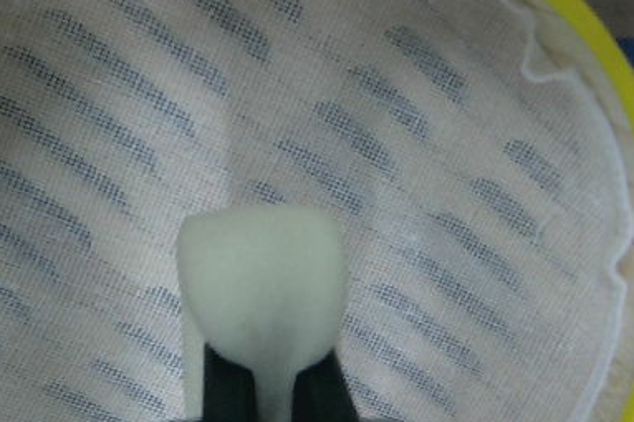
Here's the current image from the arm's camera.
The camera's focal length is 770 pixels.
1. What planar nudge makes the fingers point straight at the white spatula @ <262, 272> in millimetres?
2 mm to the left and 29 mm up
